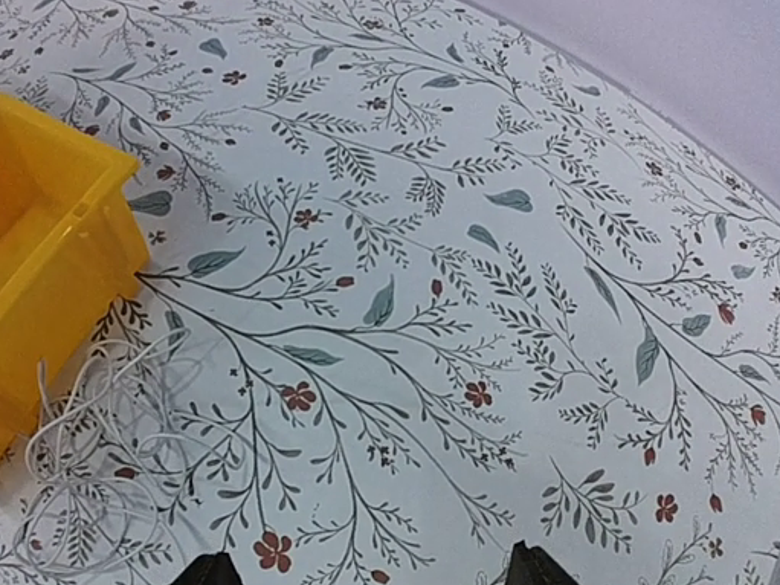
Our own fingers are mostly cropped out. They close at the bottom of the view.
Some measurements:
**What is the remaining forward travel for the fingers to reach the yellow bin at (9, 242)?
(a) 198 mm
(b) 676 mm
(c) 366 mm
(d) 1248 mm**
a

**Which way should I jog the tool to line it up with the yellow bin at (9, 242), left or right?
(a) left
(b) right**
a

